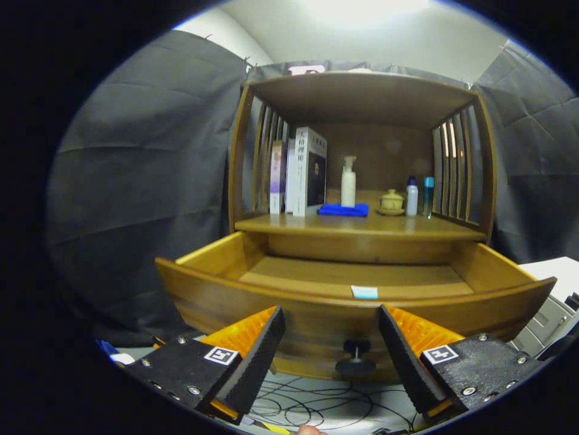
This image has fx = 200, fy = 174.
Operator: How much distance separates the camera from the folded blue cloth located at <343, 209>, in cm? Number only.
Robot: 52.8
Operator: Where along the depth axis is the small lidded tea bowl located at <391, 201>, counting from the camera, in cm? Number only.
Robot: 50.0
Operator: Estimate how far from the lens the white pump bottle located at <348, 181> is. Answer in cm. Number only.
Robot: 55.2
